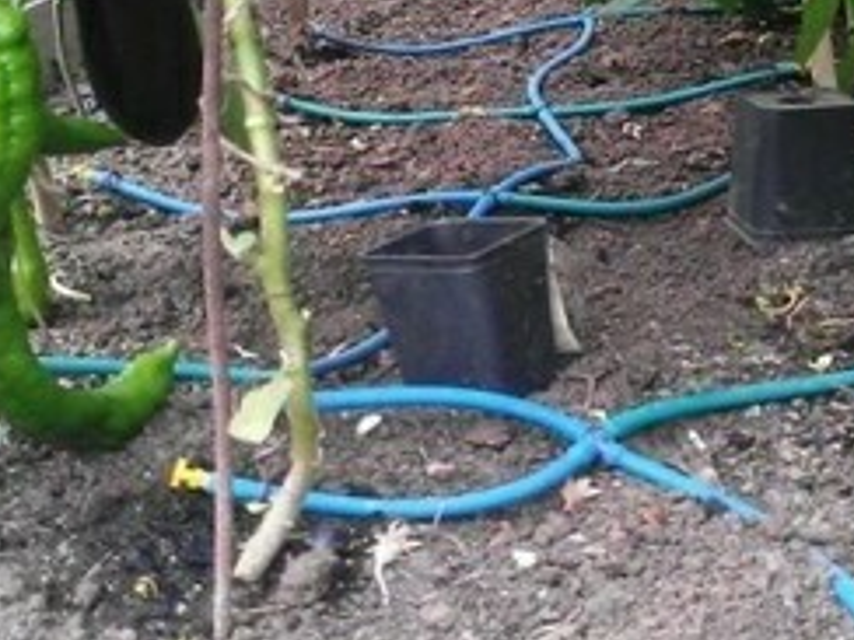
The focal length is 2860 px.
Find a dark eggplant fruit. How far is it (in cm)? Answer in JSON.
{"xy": [131, 5], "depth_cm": 135.4}
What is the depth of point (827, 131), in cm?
155.2
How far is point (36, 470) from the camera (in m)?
1.321
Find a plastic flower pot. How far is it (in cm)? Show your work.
Location: (467, 302)
Edges: (379, 246), (554, 361)
Size in pixels = sqrt((554 - 379)**2 + (361 - 246)**2) = 209 px
True size ~ 10.0 cm
Depth = focal length * true size / size in pixels = 2860 * 10.0 / 209 = 136.8 cm
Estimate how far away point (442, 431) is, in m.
1.344
